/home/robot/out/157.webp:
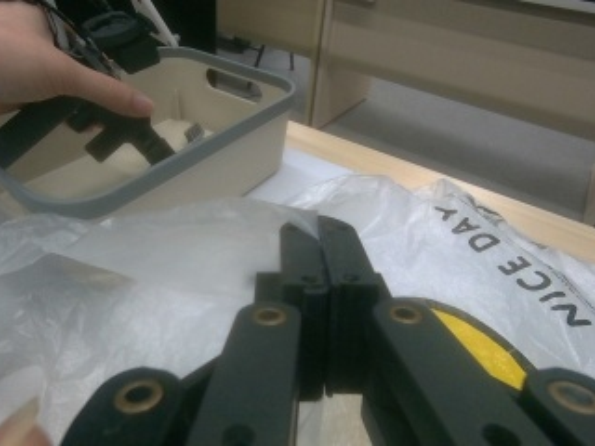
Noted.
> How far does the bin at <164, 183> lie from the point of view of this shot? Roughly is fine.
The range from the camera to the bin at <164, 183> is 284 millimeters.
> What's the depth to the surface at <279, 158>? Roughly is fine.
Along the camera's viewing axis, the surface at <279, 158> is 428 millimeters out.
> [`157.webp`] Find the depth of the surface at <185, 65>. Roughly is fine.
The distance from the camera to the surface at <185, 65> comes out to 471 millimeters.
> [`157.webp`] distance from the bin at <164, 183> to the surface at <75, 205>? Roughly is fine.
The 3D distance between the bin at <164, 183> and the surface at <75, 205> comes to 64 millimeters.
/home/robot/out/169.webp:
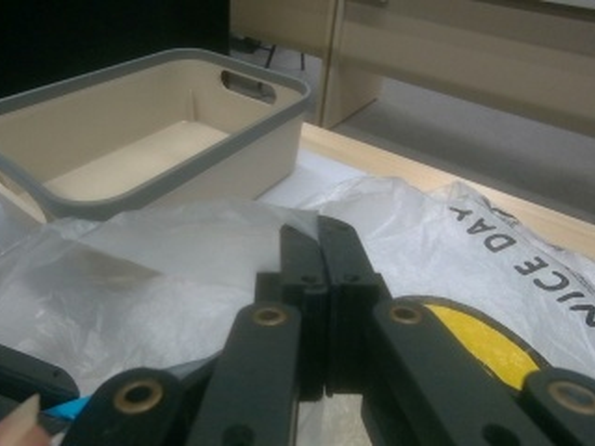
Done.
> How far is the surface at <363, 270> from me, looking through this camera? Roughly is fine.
The surface at <363, 270> sits 84 millimeters from the camera.
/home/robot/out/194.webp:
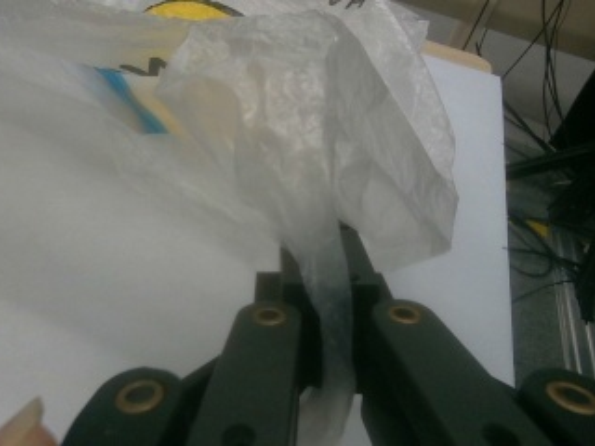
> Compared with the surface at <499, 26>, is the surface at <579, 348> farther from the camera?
no
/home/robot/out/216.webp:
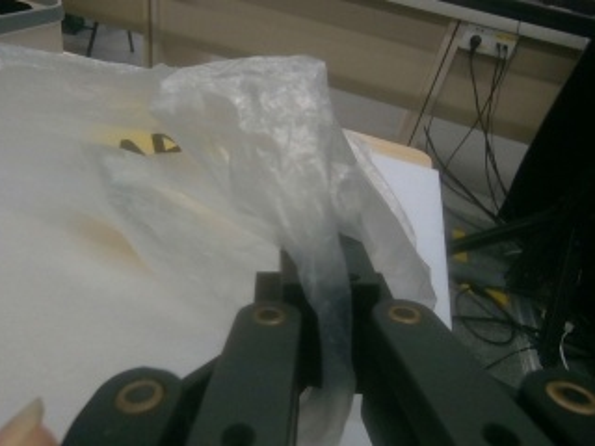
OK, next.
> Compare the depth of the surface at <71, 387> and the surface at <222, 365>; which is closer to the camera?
Of the surface at <71, 387> and the surface at <222, 365>, nearest the camera position is the surface at <222, 365>.
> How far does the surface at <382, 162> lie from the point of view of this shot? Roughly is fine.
From the lens, the surface at <382, 162> is about 476 millimeters away.
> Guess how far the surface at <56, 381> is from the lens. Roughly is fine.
The surface at <56, 381> is at a depth of 209 millimeters.
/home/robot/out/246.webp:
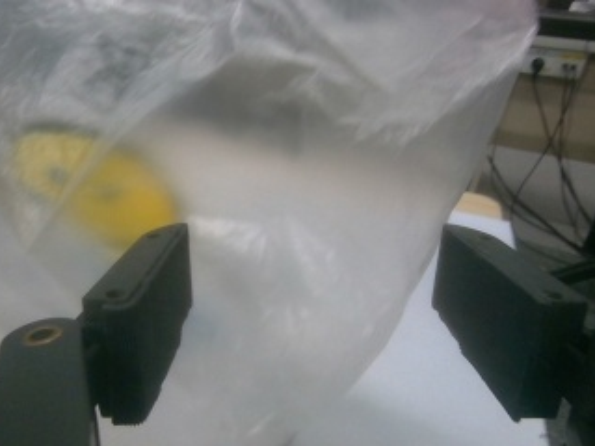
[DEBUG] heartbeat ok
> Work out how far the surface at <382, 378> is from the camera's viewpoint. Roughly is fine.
Along the camera's viewing axis, the surface at <382, 378> is 270 millimeters out.
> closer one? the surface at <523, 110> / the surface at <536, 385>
Between the surface at <536, 385> and the surface at <523, 110>, the nearer to the camera turns out to be the surface at <536, 385>.
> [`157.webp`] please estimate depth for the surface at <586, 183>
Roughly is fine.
The surface at <586, 183> appears at a camera distance of 1864 millimeters.
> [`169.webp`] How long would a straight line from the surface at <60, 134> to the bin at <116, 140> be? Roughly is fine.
The direct distance between the surface at <60, 134> and the bin at <116, 140> works out to 65 millimeters.
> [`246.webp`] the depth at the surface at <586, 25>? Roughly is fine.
The range from the camera to the surface at <586, 25> is 916 millimeters.
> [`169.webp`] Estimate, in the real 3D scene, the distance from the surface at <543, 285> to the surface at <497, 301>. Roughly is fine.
The distance of the surface at <543, 285> from the surface at <497, 301> is about 26 millimeters.
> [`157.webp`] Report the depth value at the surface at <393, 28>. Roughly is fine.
The surface at <393, 28> lies at roughly 1516 millimeters from the camera.
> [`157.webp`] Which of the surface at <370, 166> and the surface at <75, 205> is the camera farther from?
Between the surface at <370, 166> and the surface at <75, 205>, the one lying at greater depth is the surface at <370, 166>.
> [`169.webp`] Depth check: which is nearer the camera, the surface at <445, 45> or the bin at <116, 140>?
Between the bin at <116, 140> and the surface at <445, 45>, the nearer to the camera turns out to be the bin at <116, 140>.
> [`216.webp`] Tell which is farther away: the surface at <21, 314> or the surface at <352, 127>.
Of the surface at <21, 314> and the surface at <352, 127>, the one sitting further away is the surface at <352, 127>.
